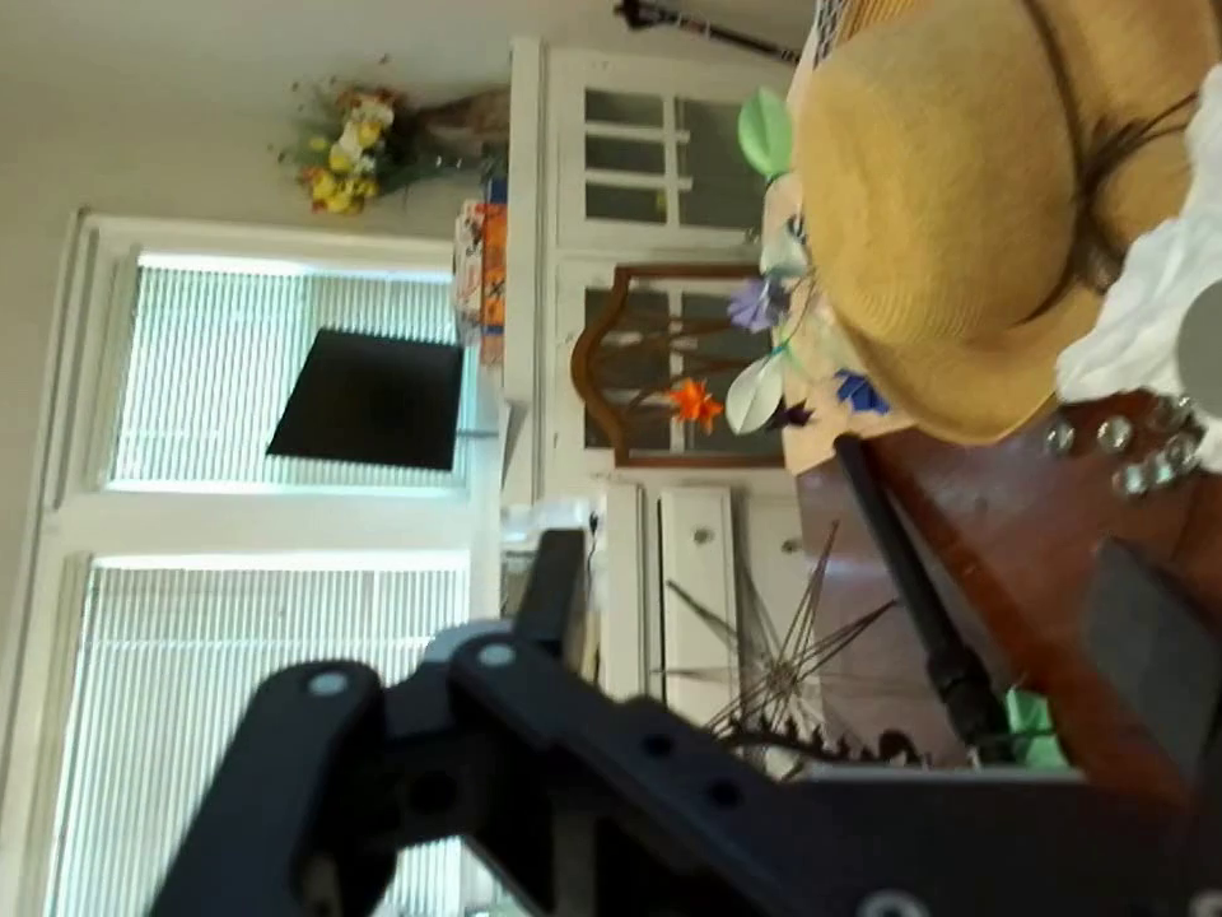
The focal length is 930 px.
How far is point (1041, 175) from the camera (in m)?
0.434
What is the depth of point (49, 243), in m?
2.258
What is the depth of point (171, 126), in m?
2.381
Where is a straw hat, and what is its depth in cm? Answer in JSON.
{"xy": [934, 135], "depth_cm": 42.6}
